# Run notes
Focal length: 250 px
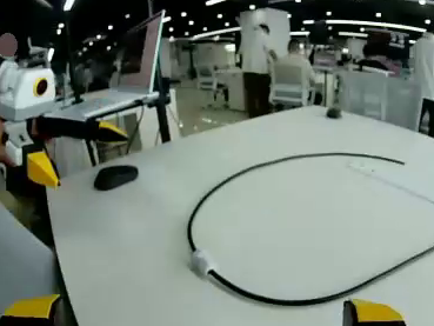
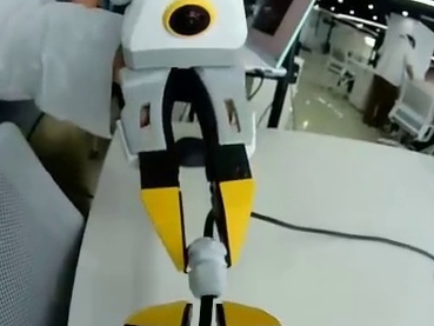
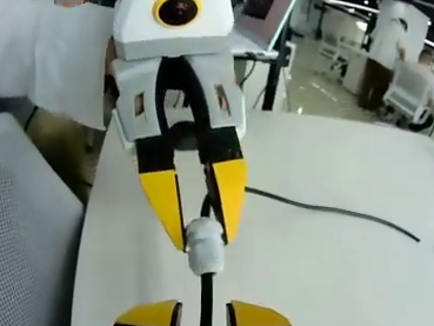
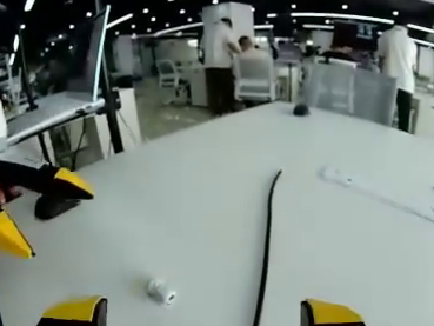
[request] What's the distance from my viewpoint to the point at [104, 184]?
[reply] Around 47.9 cm.
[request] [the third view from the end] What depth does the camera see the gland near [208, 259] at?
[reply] 12.6 cm or so.
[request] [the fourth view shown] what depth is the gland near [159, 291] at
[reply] It's roughly 23.5 cm from the lens.
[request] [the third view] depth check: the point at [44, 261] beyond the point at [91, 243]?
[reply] nope
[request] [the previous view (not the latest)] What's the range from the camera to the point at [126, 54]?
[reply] I'd estimate 14.8 cm.
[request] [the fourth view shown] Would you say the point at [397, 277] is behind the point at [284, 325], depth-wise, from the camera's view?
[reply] yep
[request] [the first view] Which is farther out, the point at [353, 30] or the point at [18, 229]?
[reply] That's the point at [353, 30].
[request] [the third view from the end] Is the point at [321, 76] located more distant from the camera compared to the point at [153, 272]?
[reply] yep
